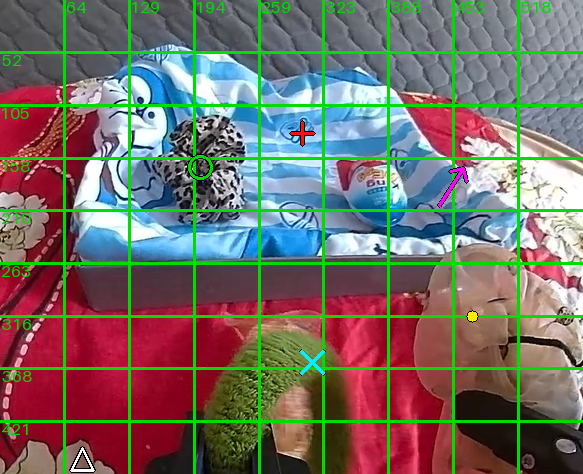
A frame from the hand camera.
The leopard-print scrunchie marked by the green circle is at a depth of 0.31m.
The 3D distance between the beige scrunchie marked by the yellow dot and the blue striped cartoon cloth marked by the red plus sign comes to 0.32m.
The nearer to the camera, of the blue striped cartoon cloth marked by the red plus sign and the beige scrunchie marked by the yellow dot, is the beige scrunchie.
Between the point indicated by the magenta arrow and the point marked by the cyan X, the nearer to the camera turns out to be the point marked by the cyan X.
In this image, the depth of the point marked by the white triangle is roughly 0.16m.
